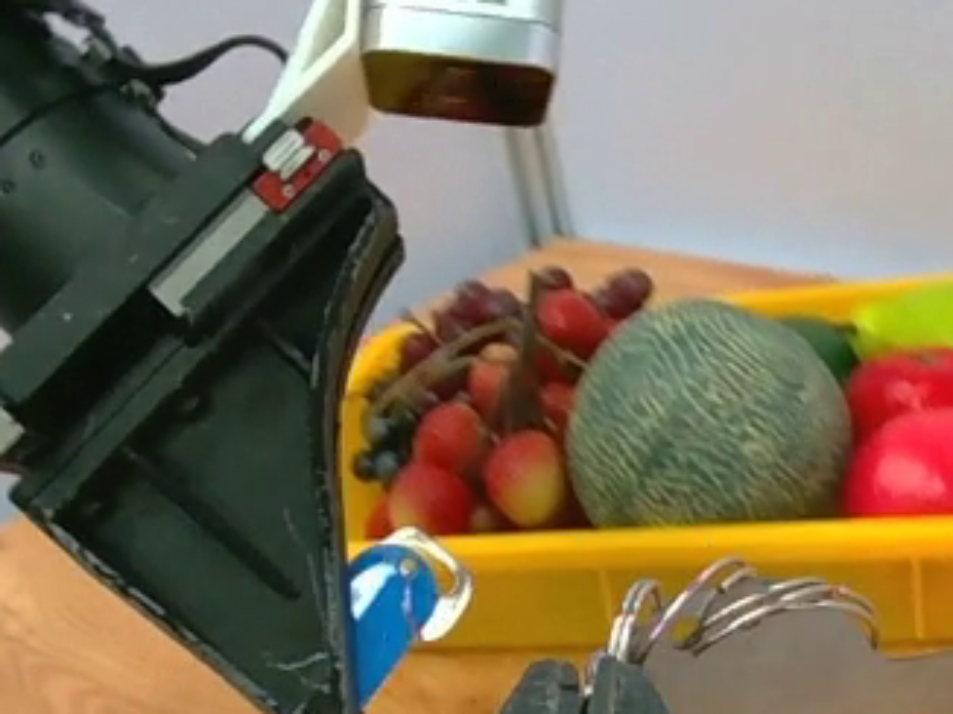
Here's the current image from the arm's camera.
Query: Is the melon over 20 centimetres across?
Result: No.
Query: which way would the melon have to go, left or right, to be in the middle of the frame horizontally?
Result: Left.
